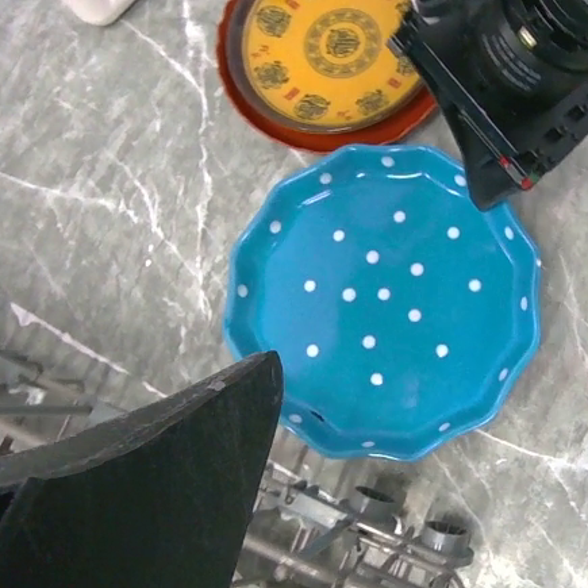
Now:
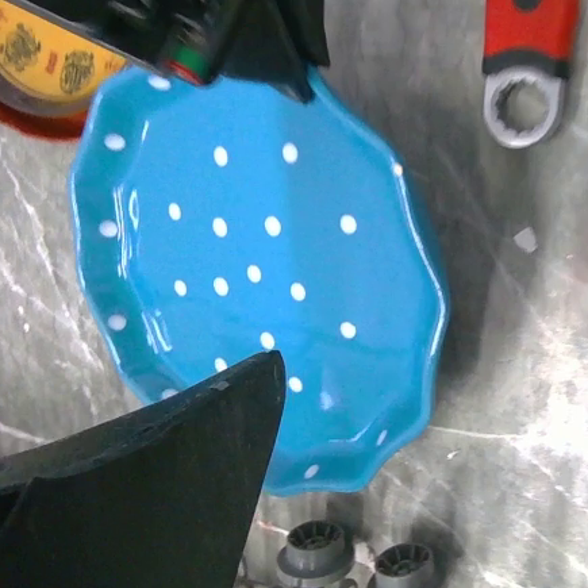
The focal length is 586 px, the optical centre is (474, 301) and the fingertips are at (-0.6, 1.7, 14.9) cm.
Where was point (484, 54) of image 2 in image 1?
out of view
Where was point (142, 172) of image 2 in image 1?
[330, 202]
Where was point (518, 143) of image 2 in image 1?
out of view
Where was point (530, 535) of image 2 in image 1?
[539, 537]
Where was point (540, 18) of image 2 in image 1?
out of view
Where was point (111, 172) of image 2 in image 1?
[308, 193]
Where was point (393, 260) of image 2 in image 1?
[500, 316]
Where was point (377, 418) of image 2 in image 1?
[443, 416]
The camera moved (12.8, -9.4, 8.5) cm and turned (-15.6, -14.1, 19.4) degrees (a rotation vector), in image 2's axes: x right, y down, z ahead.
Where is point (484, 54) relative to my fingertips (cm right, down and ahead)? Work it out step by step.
Same point in image 1: out of view, so can't triangulate
Depth ≈ 22.5 cm
Right of the camera = (x − centre x) × depth / focal length = (484 − 474) × 22.5 / 586 = 0.4 cm
Down from the camera = (y − centre y) × depth / focal length = (54 − 301) × 22.5 / 586 = -9.5 cm
From the fingertips = (right, down, depth) − fingertips = (0.4, -9.5, 22.5) − (-0.6, 1.7, 14.9) = (1.0, -11.2, 7.6) cm
Between the fingers? no
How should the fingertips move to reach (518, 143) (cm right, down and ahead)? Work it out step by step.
Same point in image 1: out of view, so can't triangulate
Depth ≈ 22.5 cm
Right of the camera = (x − centre x) × depth / focal length = (518 − 474) × 22.5 / 586 = 1.7 cm
Down from the camera = (y − centre y) × depth / focal length = (143 − 301) × 22.5 / 586 = -6.1 cm
From the fingertips = (right, down, depth) − fingertips = (1.7, -6.1, 22.5) − (-0.6, 1.7, 14.9) = (2.3, -7.8, 7.6) cm
Between the fingers? no
